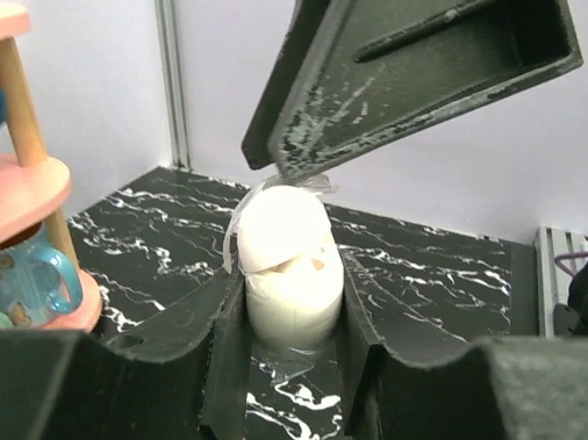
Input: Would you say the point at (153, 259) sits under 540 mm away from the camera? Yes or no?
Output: no
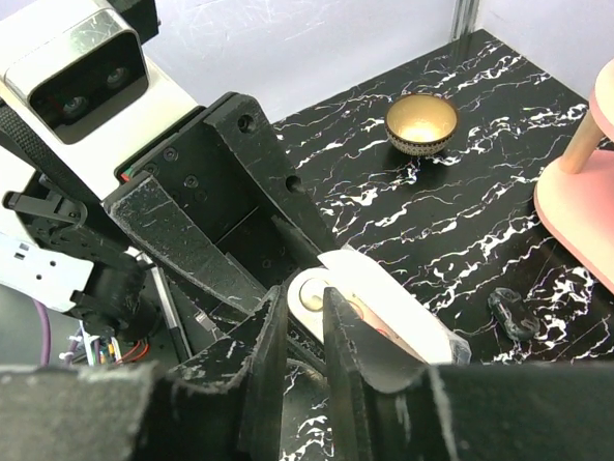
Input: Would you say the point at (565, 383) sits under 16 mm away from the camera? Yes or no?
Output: no
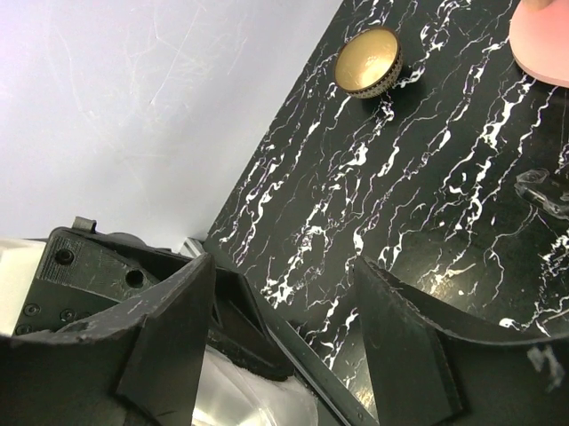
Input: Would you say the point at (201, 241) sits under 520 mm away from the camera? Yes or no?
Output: no
